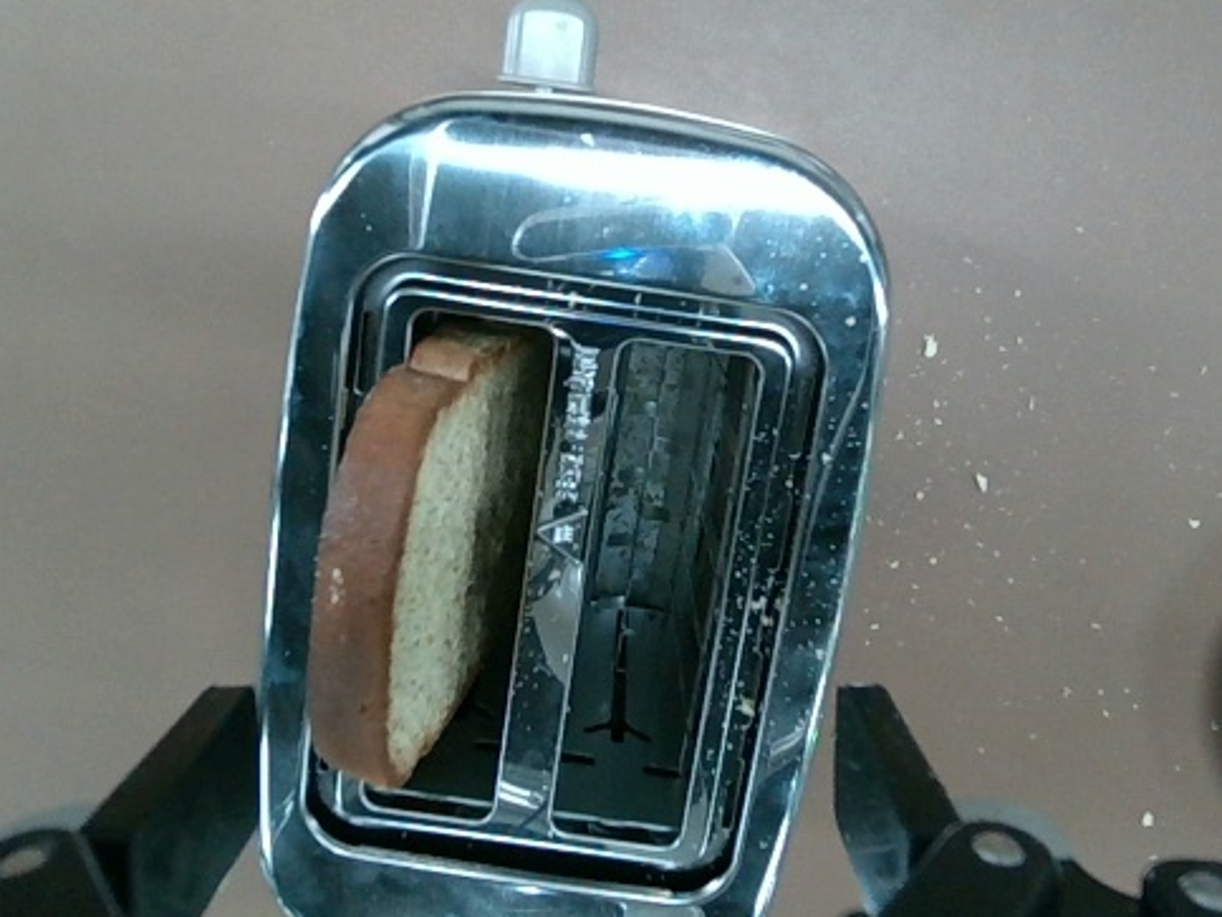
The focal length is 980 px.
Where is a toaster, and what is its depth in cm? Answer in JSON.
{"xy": [806, 276], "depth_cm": 23.7}
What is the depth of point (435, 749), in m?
0.269
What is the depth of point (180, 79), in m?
0.412
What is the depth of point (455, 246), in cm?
23.8
